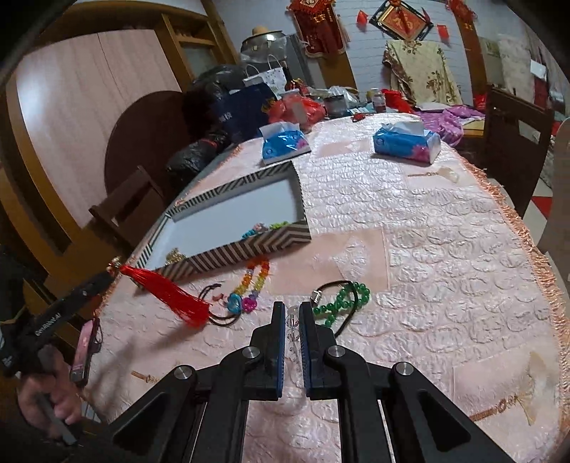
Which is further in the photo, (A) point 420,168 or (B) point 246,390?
(A) point 420,168

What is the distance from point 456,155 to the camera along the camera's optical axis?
33.7 centimetres

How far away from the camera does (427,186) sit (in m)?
0.30

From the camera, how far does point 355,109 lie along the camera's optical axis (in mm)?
778

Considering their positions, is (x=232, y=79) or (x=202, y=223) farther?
(x=232, y=79)

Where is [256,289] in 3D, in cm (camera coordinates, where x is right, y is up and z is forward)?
(-3.6, -4.4, 25.9)

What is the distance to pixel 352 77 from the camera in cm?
193.1

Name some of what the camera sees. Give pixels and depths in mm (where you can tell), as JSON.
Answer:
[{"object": "green bead bracelet", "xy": [341, 302]}, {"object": "rainbow bead bracelet", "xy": [249, 285]}, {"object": "clear bead bracelet", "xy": [293, 320]}, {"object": "tray", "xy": [249, 246], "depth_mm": 288}]

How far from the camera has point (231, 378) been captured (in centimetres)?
6.2

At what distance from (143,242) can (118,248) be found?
14.69 inches

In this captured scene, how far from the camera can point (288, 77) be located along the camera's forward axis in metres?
0.78

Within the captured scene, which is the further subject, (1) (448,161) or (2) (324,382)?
(1) (448,161)

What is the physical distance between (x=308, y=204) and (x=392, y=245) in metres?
0.16

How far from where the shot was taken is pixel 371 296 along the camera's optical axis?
206 mm

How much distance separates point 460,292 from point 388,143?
1.131ft

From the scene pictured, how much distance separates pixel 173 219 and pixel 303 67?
188.2 cm

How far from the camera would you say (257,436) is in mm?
138

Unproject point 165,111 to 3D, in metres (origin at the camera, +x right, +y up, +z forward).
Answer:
(-0.810, 0.947, 1.080)
